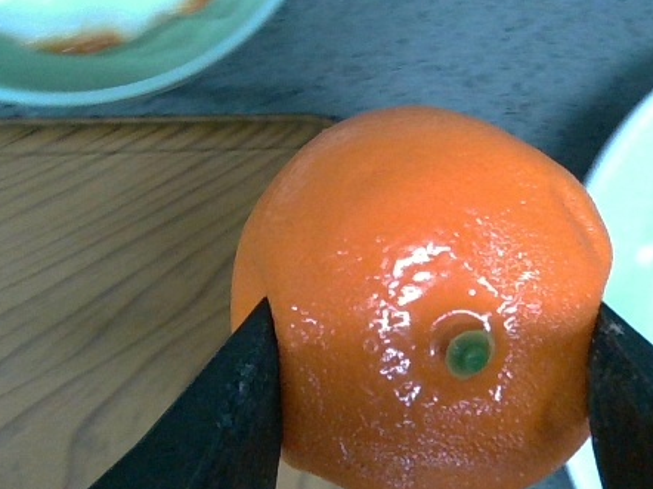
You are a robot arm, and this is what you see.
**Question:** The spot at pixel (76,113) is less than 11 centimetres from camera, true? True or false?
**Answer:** False

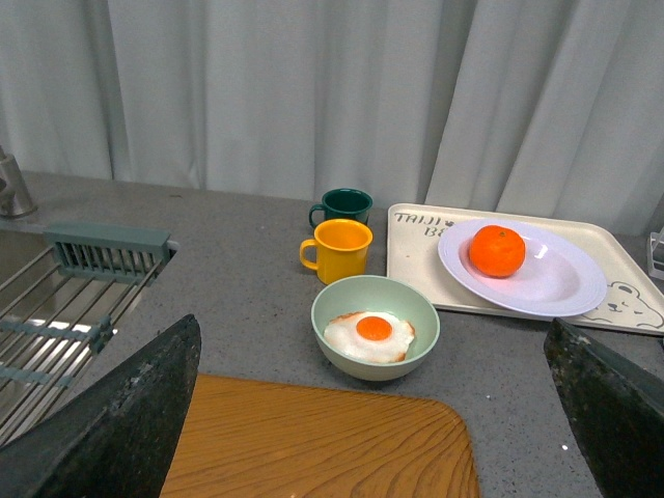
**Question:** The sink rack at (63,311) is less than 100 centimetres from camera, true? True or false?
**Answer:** True

